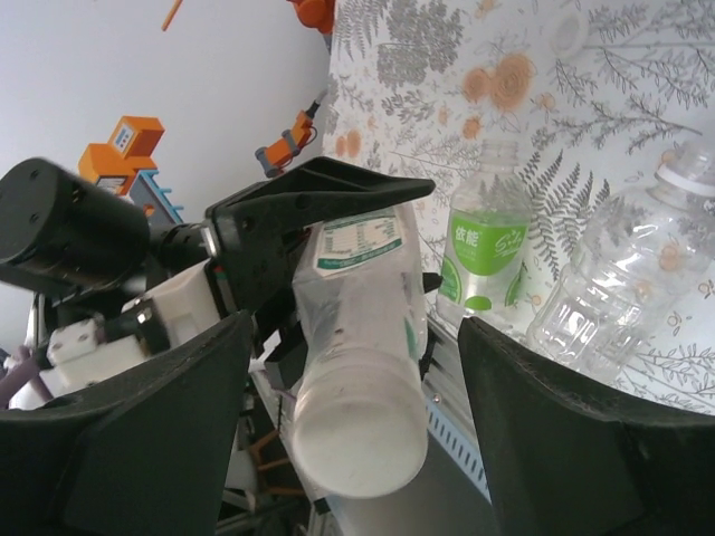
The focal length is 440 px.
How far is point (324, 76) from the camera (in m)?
0.734
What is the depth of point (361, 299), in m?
0.175
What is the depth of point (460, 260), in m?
0.367
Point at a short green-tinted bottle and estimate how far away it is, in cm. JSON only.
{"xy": [483, 252], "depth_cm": 35.0}
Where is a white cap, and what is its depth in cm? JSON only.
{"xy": [359, 440], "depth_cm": 12.2}
